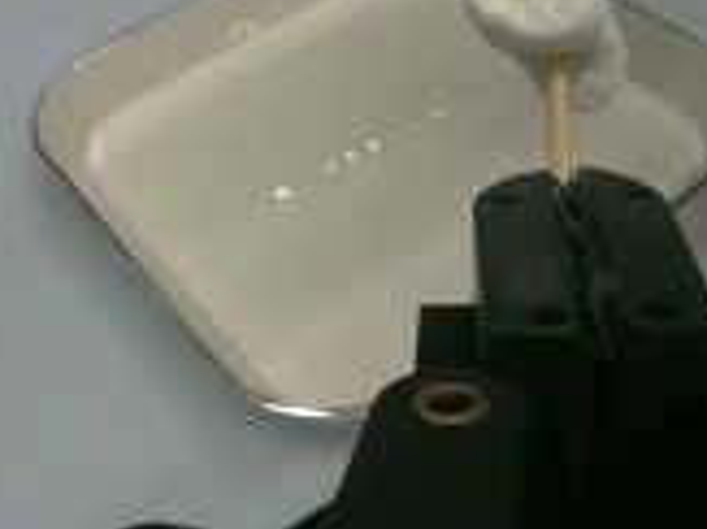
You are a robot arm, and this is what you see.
Question: What depth does the camera see the shallow white tray at column 210, row 162 at?
Answer: Roughly 26.7 centimeters

Question: What depth does the camera see pixel column 626, row 127 at?
Answer: Roughly 25.0 centimeters

Question: What depth does the camera see pixel column 166, row 166 at?
Answer: Roughly 26.7 centimeters

Question: What depth does the camera see pixel column 314, row 23 at?
Answer: Roughly 29.9 centimeters

Question: What depth does the camera see pixel column 470, row 479 at?
Answer: Roughly 6.6 centimeters

Question: What depth does the camera see pixel column 388, row 67 at?
Answer: Roughly 28.1 centimeters

Question: What's the z-distance of pixel column 297, row 36 from the camera?
Answer: Roughly 29.6 centimeters

